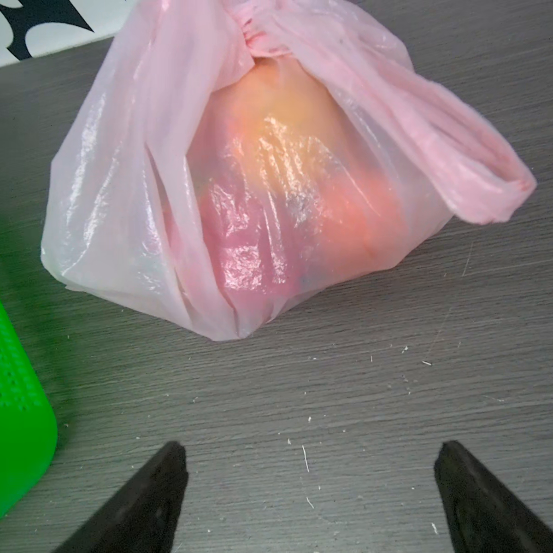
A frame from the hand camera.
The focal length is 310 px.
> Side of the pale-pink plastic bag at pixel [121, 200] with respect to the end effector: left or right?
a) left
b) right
a)
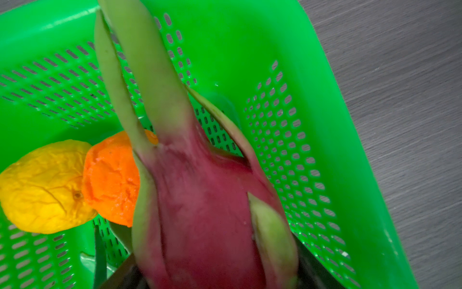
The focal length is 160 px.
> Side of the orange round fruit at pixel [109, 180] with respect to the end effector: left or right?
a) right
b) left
b)
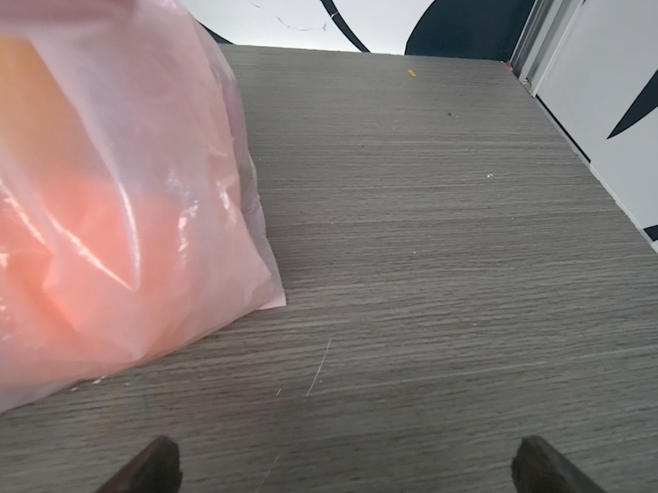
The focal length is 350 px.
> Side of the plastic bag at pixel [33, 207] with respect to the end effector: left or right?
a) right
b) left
b)
